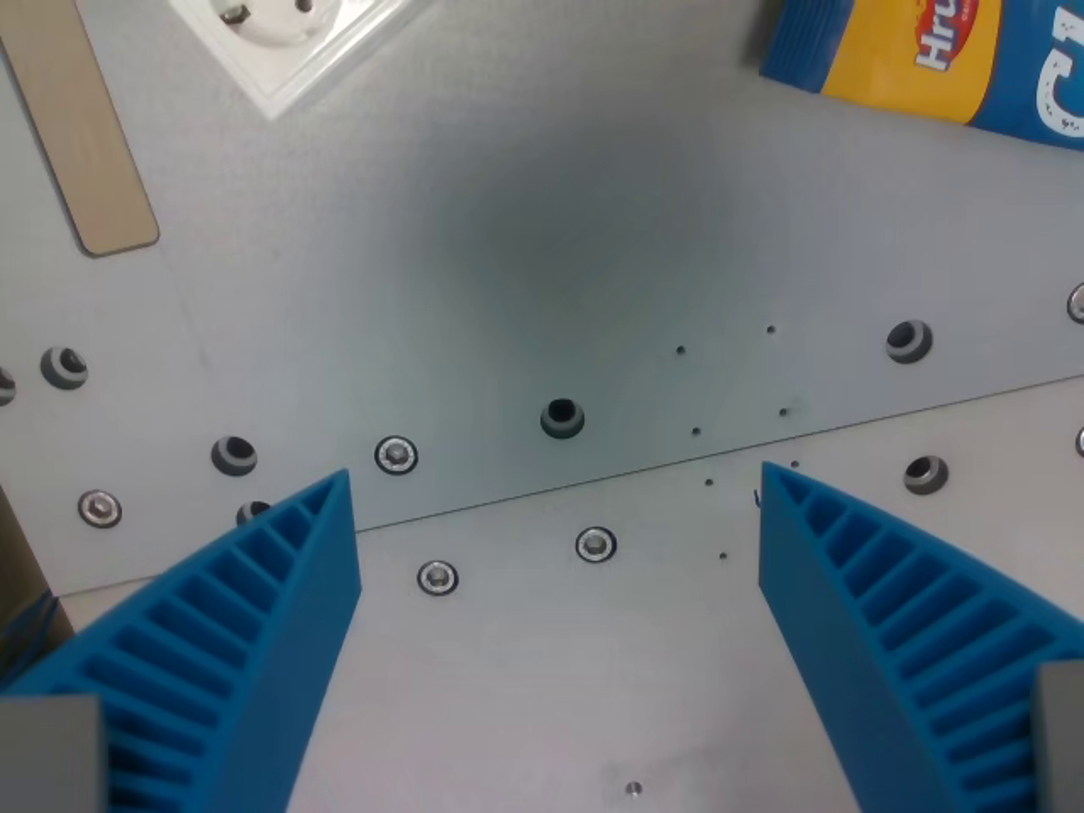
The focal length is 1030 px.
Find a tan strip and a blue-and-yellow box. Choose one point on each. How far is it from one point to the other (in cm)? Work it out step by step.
Tan strip: at (77, 126), depth ≈ 37.2 cm
Blue-and-yellow box: at (923, 60), depth ≈ 34.2 cm
Offset in the image plane ≈ 29.3 cm
Depth offset = 37.2 - 34.2 = 3.0 cm
Straight-line distance = √(offset in the image plane² + depth offset²) = √(29.3² + 3.0²) = 29.5 cm
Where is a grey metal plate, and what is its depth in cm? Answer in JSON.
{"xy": [510, 254], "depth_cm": 39.5}
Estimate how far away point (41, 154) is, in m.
0.38
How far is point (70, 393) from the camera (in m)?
0.41
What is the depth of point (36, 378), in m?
0.41
